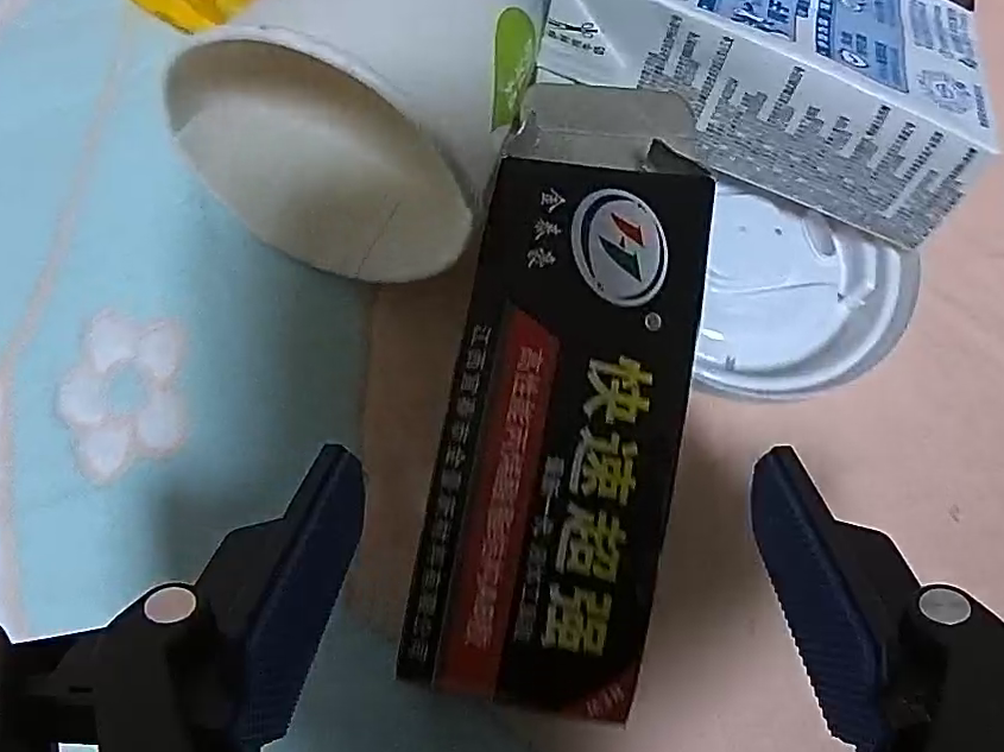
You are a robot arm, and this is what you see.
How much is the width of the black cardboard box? That'd be about 4.3 centimetres.
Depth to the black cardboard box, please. That's 12.9 centimetres.
